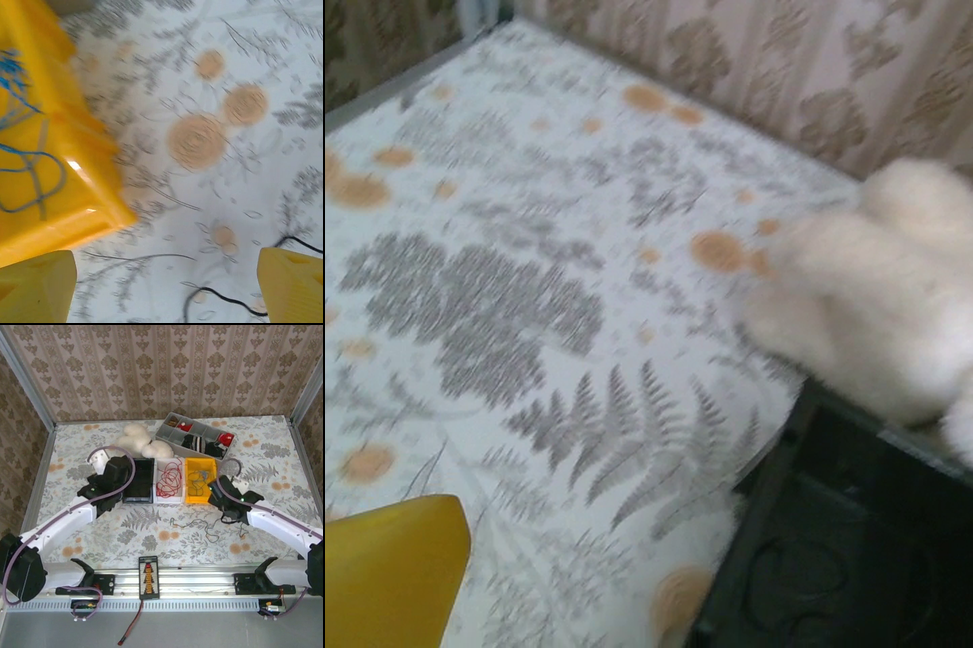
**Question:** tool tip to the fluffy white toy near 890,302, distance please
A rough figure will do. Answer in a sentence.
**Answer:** It measures 8in.

